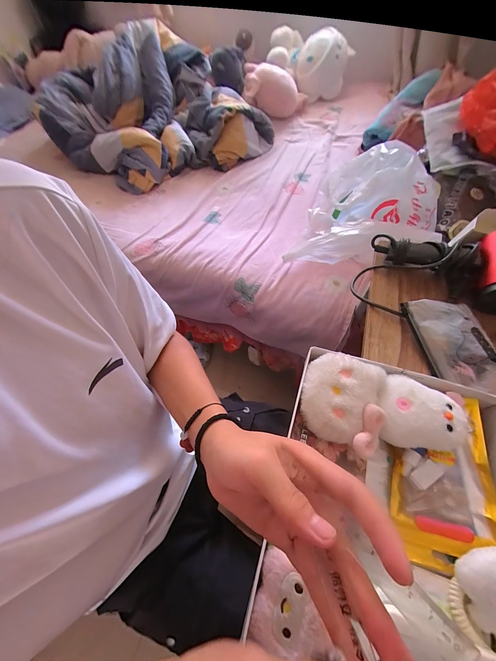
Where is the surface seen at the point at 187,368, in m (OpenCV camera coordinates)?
(-0.077, 0.048, 0.320)

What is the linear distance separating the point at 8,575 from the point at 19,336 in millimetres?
163

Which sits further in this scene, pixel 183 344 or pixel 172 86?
pixel 172 86

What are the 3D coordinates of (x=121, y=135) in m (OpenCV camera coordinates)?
(-0.461, -0.713, 0.926)

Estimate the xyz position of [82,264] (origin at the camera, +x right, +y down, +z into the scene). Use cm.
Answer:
(-13.4, -5.3, 20.4)

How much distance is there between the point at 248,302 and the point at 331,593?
606 millimetres

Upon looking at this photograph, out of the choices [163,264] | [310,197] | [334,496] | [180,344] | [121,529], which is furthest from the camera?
[310,197]

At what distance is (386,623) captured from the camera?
12.8cm

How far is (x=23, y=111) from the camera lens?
1220 mm

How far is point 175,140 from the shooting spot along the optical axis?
3.214 ft

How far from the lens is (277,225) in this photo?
82.6 centimetres

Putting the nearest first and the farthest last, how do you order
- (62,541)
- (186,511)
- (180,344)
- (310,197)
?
(62,541)
(180,344)
(186,511)
(310,197)

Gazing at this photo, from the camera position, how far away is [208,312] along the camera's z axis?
82.0cm

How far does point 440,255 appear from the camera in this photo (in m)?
0.42

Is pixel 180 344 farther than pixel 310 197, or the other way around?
pixel 310 197

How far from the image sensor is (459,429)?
267 mm

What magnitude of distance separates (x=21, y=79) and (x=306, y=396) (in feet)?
7.62

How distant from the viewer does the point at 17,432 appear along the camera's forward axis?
16.0 centimetres

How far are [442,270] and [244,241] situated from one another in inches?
20.21

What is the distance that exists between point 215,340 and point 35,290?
852 millimetres

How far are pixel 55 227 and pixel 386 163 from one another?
0.76 metres

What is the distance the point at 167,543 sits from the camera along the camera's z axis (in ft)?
1.35

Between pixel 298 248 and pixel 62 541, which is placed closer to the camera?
pixel 62 541
